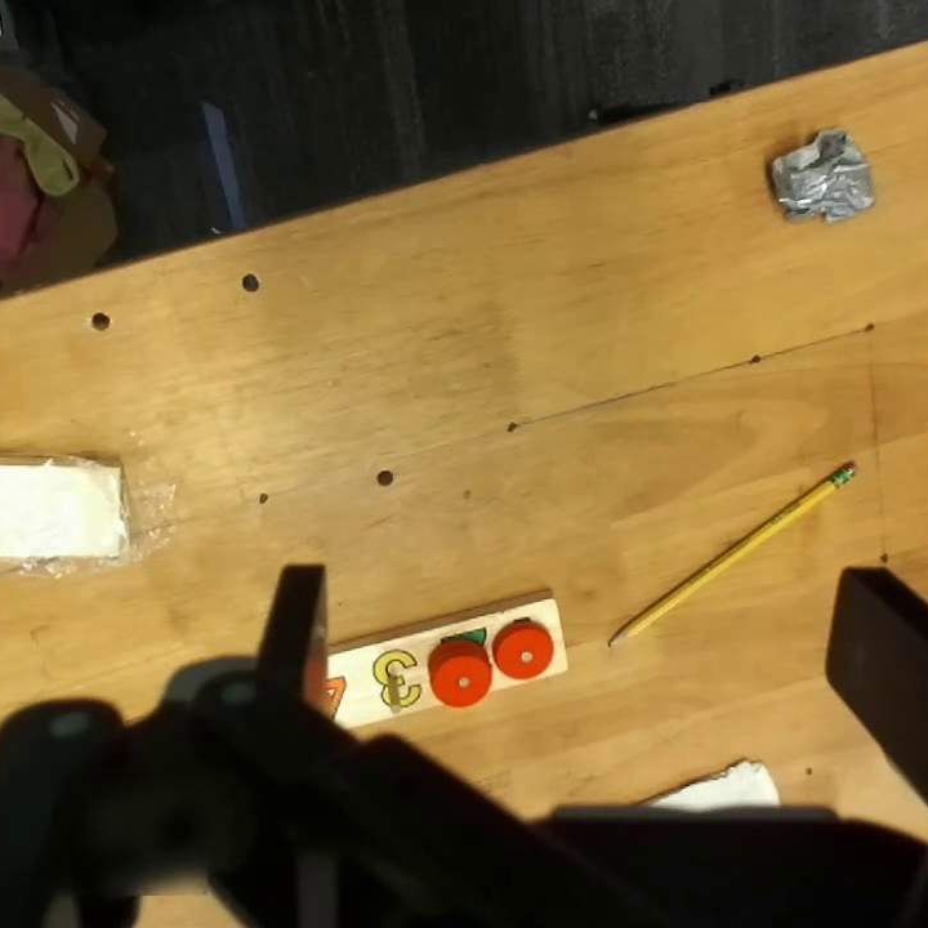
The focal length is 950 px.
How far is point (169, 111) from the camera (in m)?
1.351
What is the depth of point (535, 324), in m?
0.517
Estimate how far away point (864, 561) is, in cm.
59.3
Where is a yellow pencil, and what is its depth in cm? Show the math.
Pixel: (736, 553)
Edges: (608, 645), (854, 466)
Apparent span = sqrt((854 - 608)^2 + (645 - 466)^2) = 304 px
Real span: about 18.2 cm
Distance from the camera = focal length * real span / apparent span = 950 * 18.2 / 304 = 56.9 cm
